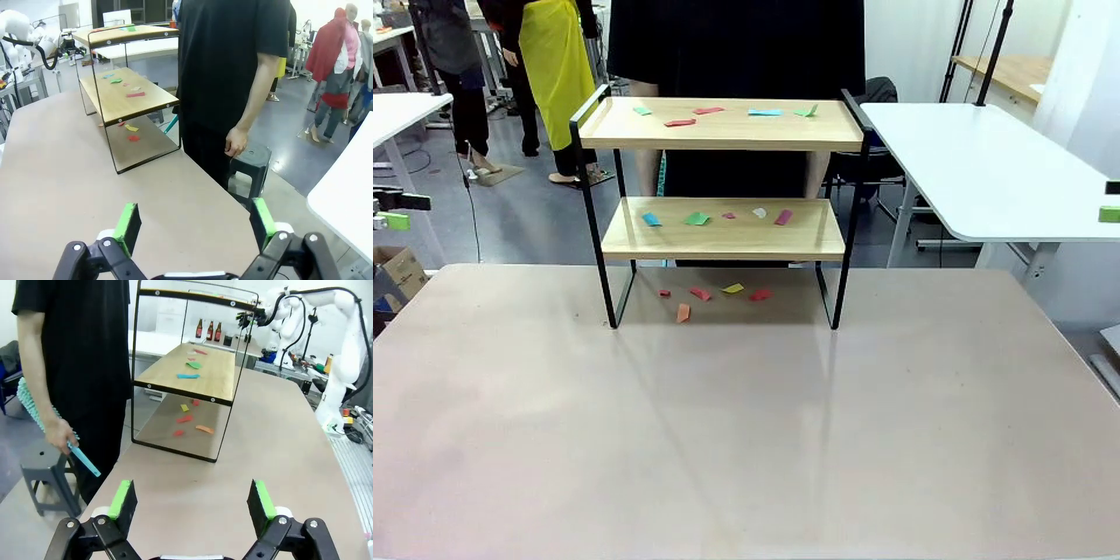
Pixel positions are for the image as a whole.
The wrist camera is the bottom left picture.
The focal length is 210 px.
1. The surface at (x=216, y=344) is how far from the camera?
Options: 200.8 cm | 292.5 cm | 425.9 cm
200.8 cm
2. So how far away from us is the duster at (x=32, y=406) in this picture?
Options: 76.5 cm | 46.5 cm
46.5 cm
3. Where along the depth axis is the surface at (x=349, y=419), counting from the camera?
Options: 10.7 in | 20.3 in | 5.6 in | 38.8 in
38.8 in
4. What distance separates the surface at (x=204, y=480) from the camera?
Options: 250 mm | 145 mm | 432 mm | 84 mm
432 mm
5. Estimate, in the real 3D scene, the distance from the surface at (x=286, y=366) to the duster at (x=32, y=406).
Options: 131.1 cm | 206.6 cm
206.6 cm
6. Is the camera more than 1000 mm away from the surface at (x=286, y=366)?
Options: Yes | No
Yes
